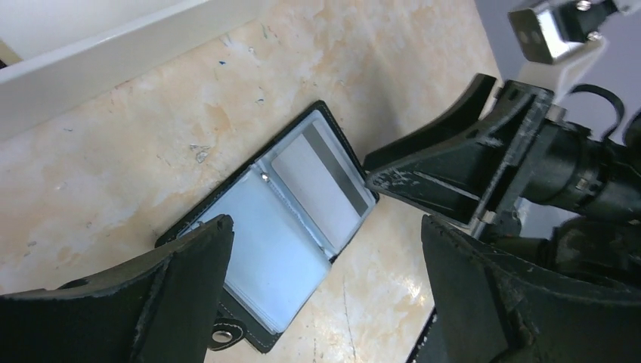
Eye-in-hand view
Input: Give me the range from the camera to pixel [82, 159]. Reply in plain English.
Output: The depth at pixel [82, 159] is 16 cm.
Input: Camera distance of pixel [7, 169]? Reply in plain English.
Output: The z-distance from the camera to pixel [7, 169] is 14 cm.
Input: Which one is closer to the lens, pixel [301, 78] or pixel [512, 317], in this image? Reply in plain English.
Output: Of pixel [301, 78] and pixel [512, 317], nearest the camera position is pixel [512, 317].
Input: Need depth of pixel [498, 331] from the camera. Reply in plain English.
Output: The distance between the lens and pixel [498, 331] is 8 cm.
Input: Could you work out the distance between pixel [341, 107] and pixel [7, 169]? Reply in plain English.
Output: A string stretched from pixel [341, 107] to pixel [7, 169] would measure 21 cm.
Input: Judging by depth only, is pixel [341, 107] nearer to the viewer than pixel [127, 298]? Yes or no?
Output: No
